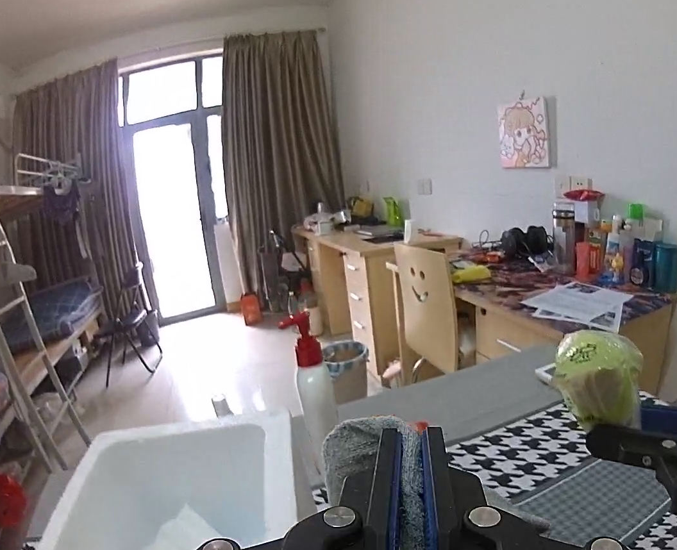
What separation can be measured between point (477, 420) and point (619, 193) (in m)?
1.077

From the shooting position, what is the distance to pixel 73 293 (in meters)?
2.953

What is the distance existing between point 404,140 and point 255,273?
1.940m

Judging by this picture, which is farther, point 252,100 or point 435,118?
point 252,100

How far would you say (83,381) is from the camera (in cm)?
267.6

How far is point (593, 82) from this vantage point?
107.3 centimetres

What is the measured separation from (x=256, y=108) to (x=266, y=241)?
4.401ft

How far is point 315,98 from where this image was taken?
3.740 meters

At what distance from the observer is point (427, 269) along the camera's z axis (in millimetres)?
1234

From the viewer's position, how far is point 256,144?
3634mm

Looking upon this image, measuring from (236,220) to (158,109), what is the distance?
1.499 m

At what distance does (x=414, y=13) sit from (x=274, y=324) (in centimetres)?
263.2

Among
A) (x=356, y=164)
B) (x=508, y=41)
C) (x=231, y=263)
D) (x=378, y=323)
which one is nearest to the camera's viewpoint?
(x=508, y=41)

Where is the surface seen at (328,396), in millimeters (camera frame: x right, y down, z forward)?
(-12, 122, 387)

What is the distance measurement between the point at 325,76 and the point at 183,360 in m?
3.013

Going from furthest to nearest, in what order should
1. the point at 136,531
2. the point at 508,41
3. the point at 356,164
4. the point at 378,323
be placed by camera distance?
the point at 356,164 > the point at 378,323 > the point at 508,41 > the point at 136,531

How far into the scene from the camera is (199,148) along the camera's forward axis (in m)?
3.678

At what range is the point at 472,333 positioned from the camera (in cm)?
115.4

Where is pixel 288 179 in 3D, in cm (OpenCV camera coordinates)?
(-51.1, -94.5, 380.6)

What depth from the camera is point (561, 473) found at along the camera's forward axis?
1.156ft

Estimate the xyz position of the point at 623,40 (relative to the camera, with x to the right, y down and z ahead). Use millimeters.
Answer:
(877, -852, 897)

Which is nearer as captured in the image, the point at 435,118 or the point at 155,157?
the point at 435,118

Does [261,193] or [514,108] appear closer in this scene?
[514,108]
